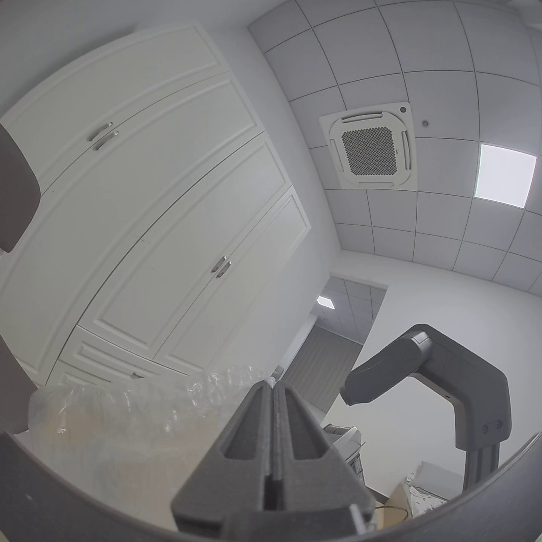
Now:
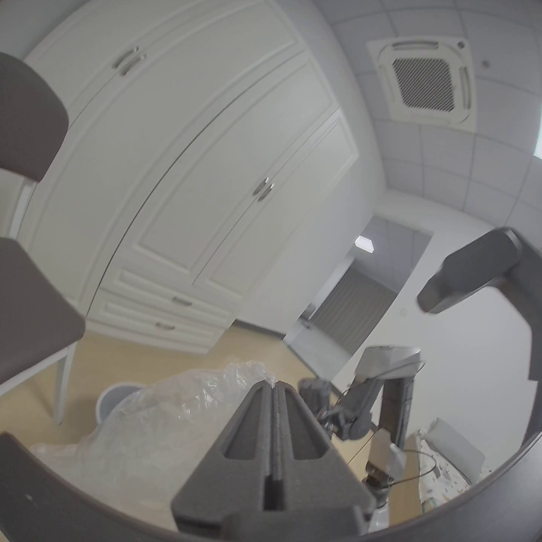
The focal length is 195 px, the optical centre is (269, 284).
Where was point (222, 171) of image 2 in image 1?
[182, 251]
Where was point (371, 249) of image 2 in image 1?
[332, 307]
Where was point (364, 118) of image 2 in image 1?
[316, 189]
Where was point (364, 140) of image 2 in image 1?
[317, 209]
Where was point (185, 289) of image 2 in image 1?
[145, 364]
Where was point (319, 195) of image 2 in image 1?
[276, 267]
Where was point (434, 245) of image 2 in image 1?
[389, 298]
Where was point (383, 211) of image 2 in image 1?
[339, 272]
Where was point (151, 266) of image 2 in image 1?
[111, 341]
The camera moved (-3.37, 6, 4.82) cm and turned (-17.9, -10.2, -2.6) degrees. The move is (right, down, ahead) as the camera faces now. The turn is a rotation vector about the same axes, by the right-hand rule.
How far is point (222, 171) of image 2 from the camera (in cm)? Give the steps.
In image 1: (182, 251)
Lens distortion: too large to triangulate
Estimated depth: about 75.1 cm
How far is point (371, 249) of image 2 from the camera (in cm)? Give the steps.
In image 1: (332, 307)
Lens distortion: too large to triangulate
Estimated depth: about 478.4 cm
